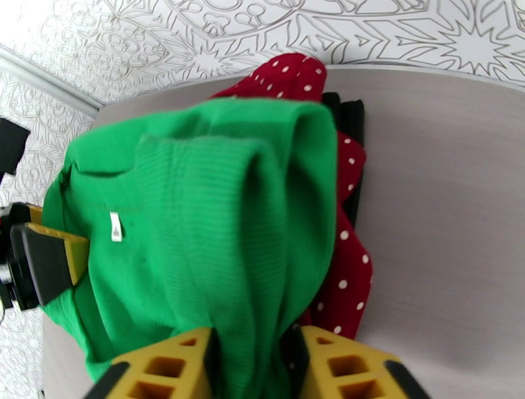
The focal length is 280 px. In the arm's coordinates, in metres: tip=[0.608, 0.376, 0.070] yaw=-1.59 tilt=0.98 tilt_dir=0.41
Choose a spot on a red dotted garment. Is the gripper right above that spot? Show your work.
Red dotted garment: at (348, 263)
Where the gripper would land: (265, 339)
Gap right in the image ≈ 0.028 m
Gap up in the image ≈ 0.027 m
Image right, in the arm's axes = (cos(yaw), sin(yaw)) = (cos(-1.59), sin(-1.59)) = (-0.019, -1.000)
Image up, in the arm's axes = (-sin(yaw), cos(yaw)) = (1.000, -0.019)
Move = gap right × image right + gap up × image up = 0.028 × (-0.019, -1.000) + 0.027 × (1.000, -0.019) = (0.026, -0.029) m
Goal = tip + move = (0.608, 0.376) + (0.026, -0.029) = (0.634, 0.347) m
Distance to move = √(0.026² + (-0.029)²) = 0.039 m
Lined up (within 0.02 m)? 0.039 ≥ 0.02, so no
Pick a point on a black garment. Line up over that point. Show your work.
Black garment: at (351, 115)
Where the gripper would land: (265, 339)
Gap right in the image ≈ 0.035 m
Gap up in the image ≈ 0.108 m
Image right, in the arm's axes = (cos(yaw), sin(yaw)) = (cos(-1.59), sin(-1.59)) = (-0.019, -1.000)
Image up, in the arm's axes = (-sin(yaw), cos(yaw)) = (1.000, -0.019)
Move = gap right × image right + gap up × image up = 0.035 × (-0.019, -1.000) + 0.108 × (1.000, -0.019) = (0.107, -0.037) m
Goal = tip + move = (0.608, 0.376) + (0.107, -0.037) = (0.715, 0.339) m
Distance to move = √(0.107² + (-0.037)²) = 0.113 m
Lined up before moving (within 0.02 m)? 0.113 ≥ 0.02, so no
